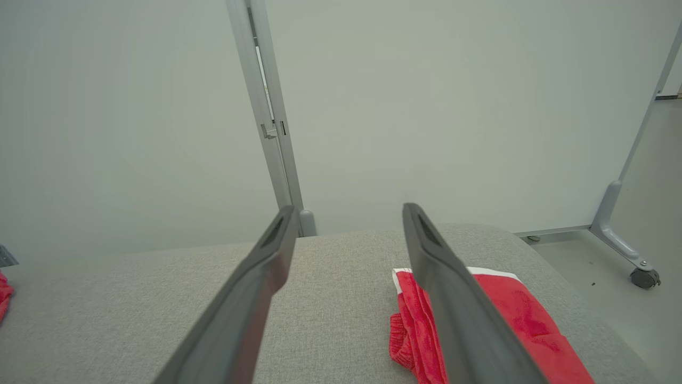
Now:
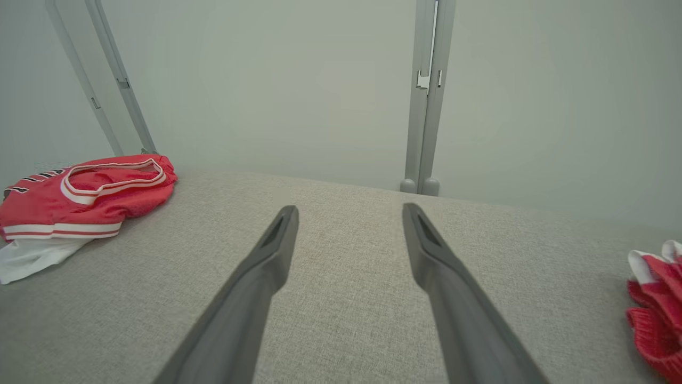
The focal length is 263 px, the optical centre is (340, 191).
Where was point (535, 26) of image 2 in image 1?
[345, 79]
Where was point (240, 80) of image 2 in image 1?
[84, 152]
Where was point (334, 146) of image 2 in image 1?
[205, 200]
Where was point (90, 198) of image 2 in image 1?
out of view
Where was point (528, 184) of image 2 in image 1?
[379, 198]
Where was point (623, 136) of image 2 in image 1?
[431, 150]
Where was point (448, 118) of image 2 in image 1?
[301, 158]
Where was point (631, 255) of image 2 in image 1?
[394, 271]
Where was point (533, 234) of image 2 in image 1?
[349, 262]
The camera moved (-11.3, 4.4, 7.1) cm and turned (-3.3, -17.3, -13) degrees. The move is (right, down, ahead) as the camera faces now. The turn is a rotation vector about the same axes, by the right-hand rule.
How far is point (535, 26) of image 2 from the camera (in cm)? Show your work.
Same point in image 1: (345, 79)
Lens distortion: too large to triangulate
Estimated depth ≈ 45.2 cm
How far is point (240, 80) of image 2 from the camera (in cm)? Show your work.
Same point in image 1: (84, 152)
Lens distortion: too large to triangulate
Estimated depth ≈ 69.4 cm
